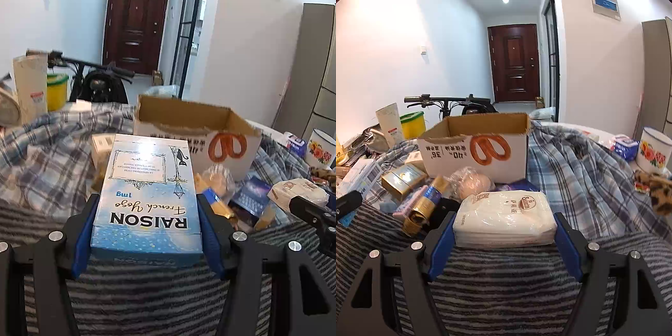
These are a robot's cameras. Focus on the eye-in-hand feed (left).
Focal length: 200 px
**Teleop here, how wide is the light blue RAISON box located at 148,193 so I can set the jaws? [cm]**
5.3

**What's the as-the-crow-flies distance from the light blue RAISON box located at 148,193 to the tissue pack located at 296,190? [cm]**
17.2

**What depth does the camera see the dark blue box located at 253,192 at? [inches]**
10.2

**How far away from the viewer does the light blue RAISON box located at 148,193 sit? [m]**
0.106

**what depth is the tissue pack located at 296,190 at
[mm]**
164

